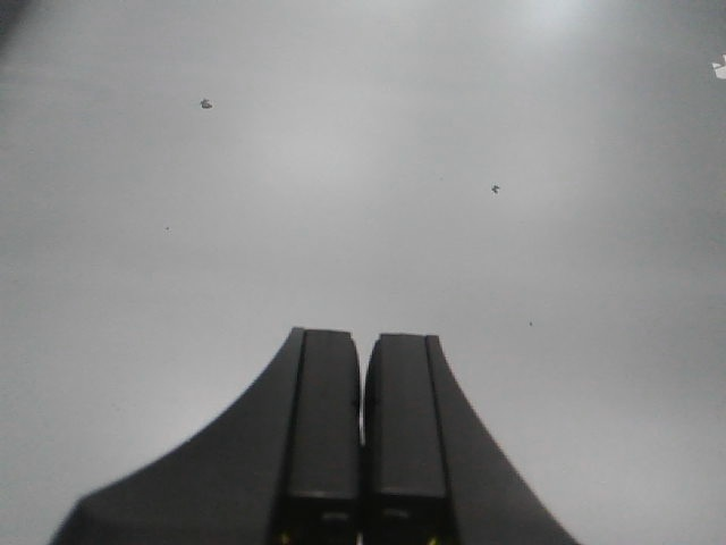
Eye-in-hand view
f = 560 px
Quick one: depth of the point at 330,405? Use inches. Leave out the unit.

3.5

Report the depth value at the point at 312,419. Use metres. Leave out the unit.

0.086

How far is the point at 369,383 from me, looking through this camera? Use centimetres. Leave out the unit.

10.0

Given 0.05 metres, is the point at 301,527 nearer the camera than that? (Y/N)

N

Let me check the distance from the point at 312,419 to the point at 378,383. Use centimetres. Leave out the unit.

1.4

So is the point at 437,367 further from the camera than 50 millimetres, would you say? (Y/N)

Y

